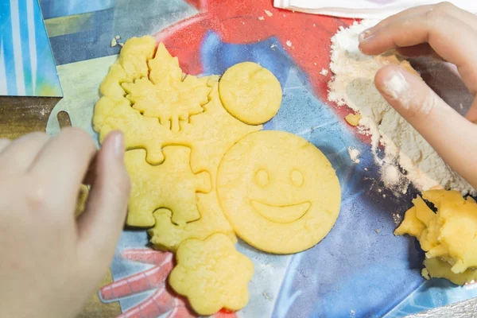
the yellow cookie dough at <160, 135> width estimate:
0.087 m
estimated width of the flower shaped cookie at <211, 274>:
0.044 m
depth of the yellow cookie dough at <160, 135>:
0.353 m
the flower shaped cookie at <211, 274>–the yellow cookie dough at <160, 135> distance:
0.080 m
